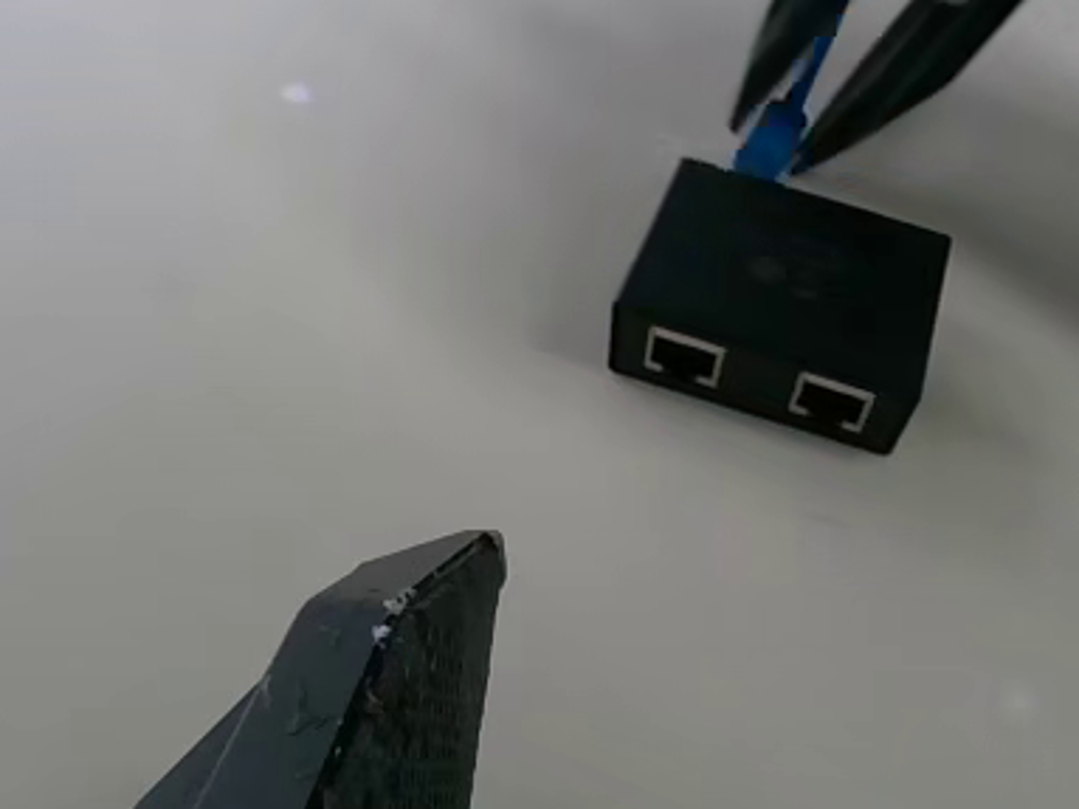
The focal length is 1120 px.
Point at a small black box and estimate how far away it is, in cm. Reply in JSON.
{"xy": [773, 303], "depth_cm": 19.8}
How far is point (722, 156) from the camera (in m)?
0.238
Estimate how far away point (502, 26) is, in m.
0.248
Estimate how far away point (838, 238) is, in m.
0.210
